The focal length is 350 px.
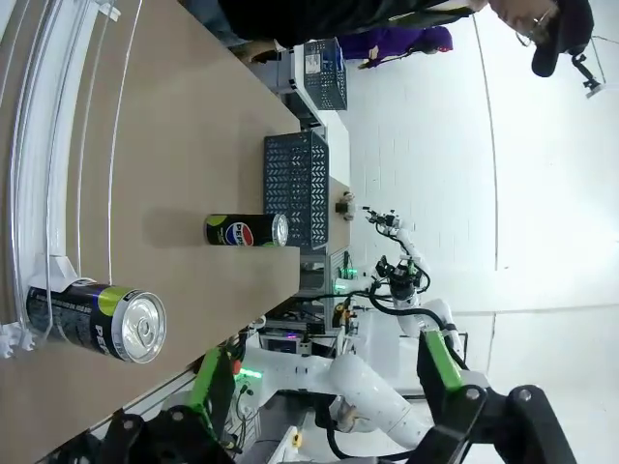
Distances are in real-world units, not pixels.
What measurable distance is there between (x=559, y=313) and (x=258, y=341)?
4141mm

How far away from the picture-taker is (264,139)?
85.7 centimetres

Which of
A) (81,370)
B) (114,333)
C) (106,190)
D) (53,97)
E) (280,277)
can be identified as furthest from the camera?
(280,277)

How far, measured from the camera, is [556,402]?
3493mm

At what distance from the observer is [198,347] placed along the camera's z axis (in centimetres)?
57.3

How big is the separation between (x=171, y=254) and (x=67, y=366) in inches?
9.51

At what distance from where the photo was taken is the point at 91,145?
1.100 feet

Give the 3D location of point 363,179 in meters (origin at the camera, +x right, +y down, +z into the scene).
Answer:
(0.668, -0.729, 4.333)

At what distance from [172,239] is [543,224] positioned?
14.501ft

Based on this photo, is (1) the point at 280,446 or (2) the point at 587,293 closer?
(1) the point at 280,446

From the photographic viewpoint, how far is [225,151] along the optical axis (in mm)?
663

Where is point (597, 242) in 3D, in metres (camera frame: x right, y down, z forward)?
(3.656, 0.060, 3.399)

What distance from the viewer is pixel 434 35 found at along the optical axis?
91.11 inches

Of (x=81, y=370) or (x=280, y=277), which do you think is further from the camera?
(x=280, y=277)

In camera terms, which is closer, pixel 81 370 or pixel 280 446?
pixel 81 370

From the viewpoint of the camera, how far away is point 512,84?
3.758 metres

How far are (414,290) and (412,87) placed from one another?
3.814m

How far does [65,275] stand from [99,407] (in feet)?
0.579

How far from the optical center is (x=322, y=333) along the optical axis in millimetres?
2789

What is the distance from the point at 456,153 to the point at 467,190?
48.8cm

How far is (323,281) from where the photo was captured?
102.60 inches

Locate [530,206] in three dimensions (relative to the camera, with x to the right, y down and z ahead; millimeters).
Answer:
(2713, -382, 3722)

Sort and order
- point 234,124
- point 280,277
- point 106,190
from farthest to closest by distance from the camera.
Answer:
point 280,277
point 234,124
point 106,190
